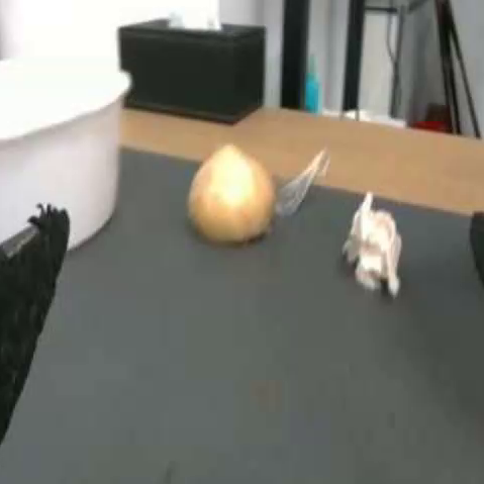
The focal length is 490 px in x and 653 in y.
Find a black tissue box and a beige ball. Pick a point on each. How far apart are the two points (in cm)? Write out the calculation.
Black tissue box: at (191, 69), depth: about 76.3 cm
Beige ball: at (230, 195), depth: about 41.4 cm
Difference across the image: about 17.5 cm
Depth difference = 76.3 - 41.4 = 34.9 cm
Distance = sqrt(difference across the image^2 + depth difference^2) = sqrt(17.5^2 + 34.9^2) = 39.0 cm
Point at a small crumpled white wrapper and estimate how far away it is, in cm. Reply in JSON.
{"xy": [374, 245], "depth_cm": 36.8}
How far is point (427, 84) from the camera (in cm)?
262.2
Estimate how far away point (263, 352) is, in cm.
31.8
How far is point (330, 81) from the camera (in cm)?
148.5
